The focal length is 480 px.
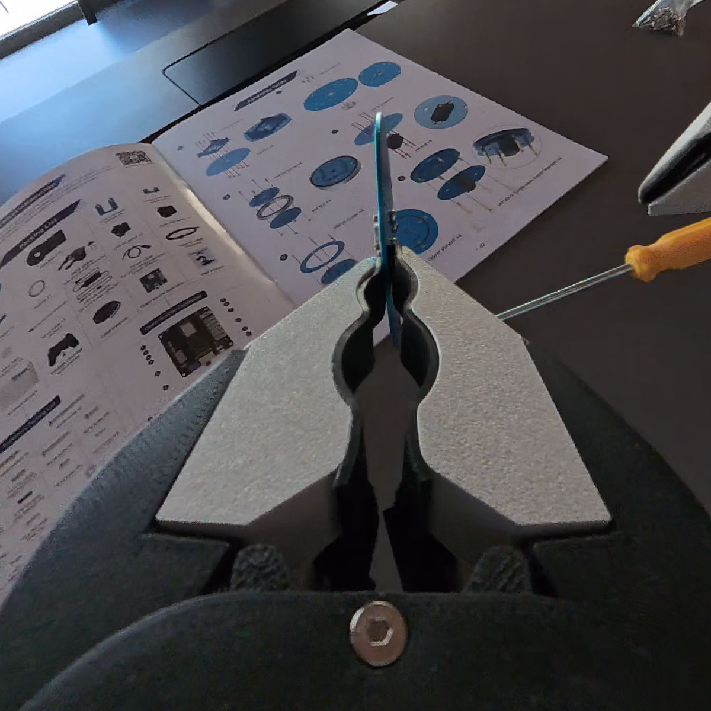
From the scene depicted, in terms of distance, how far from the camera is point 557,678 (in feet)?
0.163

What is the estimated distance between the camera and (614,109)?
296mm

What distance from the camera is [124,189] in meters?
0.344

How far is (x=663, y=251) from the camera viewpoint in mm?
169

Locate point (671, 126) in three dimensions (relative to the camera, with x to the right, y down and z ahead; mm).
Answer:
(207, -151, 279)

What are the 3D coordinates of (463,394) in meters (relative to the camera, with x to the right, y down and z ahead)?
(0.019, 0.006, 0.085)

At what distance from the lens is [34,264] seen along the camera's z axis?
32.8 centimetres

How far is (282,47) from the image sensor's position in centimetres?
42.8

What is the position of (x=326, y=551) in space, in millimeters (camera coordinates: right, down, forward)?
(-10, 78, 211)

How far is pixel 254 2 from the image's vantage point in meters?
0.486

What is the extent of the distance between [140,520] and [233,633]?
24 mm

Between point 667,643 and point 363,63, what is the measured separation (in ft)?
1.442

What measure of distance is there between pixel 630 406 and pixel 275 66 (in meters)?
0.408

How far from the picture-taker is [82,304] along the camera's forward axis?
0.299m

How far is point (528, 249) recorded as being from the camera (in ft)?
0.861
